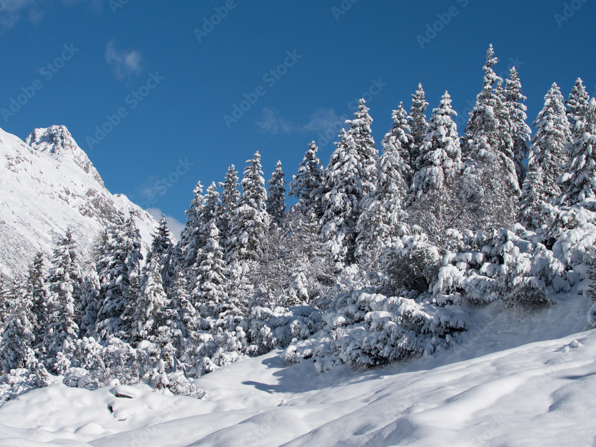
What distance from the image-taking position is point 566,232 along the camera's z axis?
37.3 ft

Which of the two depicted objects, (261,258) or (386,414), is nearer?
(386,414)

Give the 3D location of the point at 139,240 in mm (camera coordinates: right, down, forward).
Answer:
(-11367, 1249, 31626)

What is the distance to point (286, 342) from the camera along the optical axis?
52.0ft

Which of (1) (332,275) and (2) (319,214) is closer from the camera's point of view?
(1) (332,275)

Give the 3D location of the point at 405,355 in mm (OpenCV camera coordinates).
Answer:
(2788, 3432, 11434)

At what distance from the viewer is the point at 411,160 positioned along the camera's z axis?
34.2m

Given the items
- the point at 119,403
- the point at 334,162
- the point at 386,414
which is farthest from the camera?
the point at 334,162

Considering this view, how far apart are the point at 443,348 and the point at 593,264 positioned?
4.06m

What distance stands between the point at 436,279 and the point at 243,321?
25.5ft

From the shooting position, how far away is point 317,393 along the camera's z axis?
10.6 m

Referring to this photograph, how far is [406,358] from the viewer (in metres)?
11.5

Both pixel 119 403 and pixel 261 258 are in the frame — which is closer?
pixel 119 403

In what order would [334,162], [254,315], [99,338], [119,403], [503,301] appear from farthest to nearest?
1. [334,162]
2. [99,338]
3. [254,315]
4. [503,301]
5. [119,403]

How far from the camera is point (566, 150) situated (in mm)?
20150

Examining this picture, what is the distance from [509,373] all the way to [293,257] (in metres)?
21.3

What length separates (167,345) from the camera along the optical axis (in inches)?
782

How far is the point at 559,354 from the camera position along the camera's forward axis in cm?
682

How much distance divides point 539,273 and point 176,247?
103 ft

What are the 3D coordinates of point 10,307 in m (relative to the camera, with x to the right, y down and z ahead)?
(-19.27, 5.66, 29.68)

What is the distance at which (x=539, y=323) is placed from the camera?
10.5 metres

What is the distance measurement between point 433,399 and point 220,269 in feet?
74.6

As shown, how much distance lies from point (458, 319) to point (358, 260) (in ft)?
51.4
